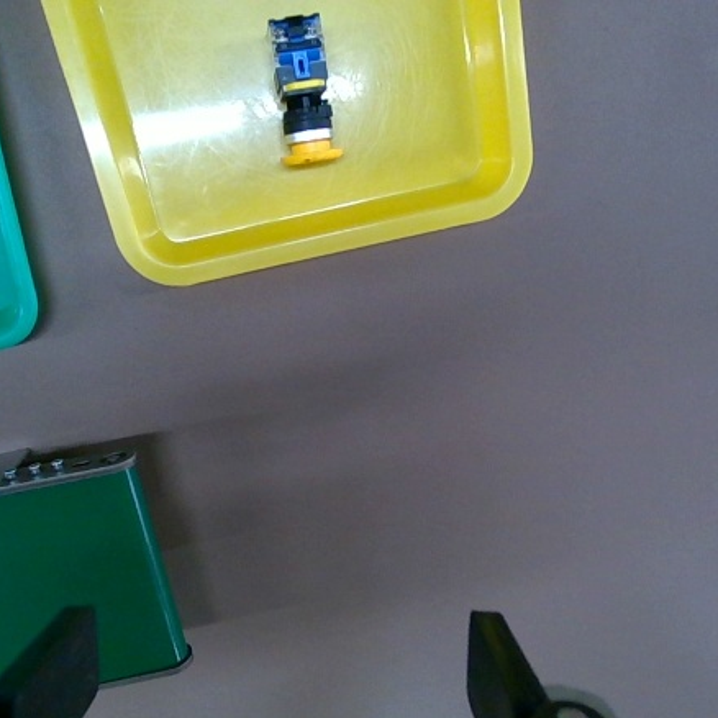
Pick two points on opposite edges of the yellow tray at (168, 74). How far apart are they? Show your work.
Actual span ≈ 27.1 cm
Edge pixels: (87, 142), (530, 142)
Span in pixels = 530 - 87 = 443 px
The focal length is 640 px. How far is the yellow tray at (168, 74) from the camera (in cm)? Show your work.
Distance = focal length * actual span / span in pixels = 640 * 27.1 / 443 = 39.2 cm
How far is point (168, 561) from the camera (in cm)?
48.7
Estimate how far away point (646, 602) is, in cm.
56.1
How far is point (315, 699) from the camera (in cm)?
54.7
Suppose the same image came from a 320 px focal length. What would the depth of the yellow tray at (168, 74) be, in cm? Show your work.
Distance = focal length * actual span / span in pixels = 320 * 27.1 / 443 = 19.6 cm
